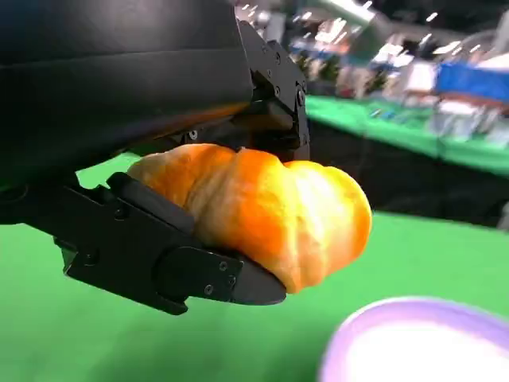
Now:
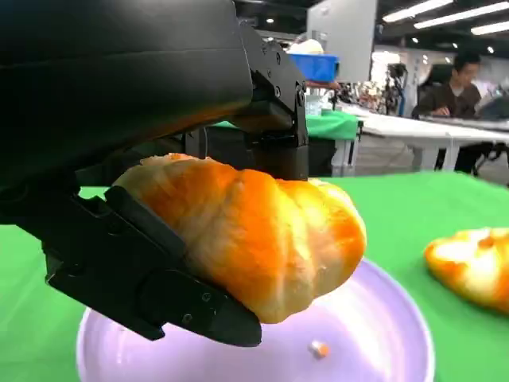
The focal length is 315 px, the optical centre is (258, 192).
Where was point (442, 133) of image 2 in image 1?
out of view
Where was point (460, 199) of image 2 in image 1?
out of view
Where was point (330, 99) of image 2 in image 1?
out of view
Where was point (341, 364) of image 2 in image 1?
out of view
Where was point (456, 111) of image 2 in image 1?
out of view
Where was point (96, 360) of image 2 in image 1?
out of view
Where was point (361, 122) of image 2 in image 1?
out of view
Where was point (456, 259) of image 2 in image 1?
out of view
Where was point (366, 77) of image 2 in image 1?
out of view
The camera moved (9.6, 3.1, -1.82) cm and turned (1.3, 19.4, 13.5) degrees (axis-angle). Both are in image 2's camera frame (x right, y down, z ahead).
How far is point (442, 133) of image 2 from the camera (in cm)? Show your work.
In image 1: out of view, so can't triangulate
Depth ≈ 94.4 cm
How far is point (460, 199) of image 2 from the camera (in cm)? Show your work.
In image 1: out of view, so can't triangulate
Depth ≈ 47.4 cm
